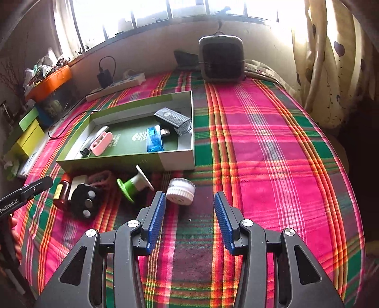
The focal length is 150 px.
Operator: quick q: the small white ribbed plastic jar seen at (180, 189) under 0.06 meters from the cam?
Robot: no
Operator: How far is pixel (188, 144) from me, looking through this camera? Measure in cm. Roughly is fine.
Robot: Pixel (188, 144) sits about 21 centimeters away.
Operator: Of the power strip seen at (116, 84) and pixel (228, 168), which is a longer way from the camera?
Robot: The power strip seen at (116, 84) is farther.
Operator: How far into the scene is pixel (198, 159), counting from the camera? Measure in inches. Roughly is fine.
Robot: Estimated at 7 inches.
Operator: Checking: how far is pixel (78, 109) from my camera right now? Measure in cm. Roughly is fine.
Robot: Depth: 44 centimeters.
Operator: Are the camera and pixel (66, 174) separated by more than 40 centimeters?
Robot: no
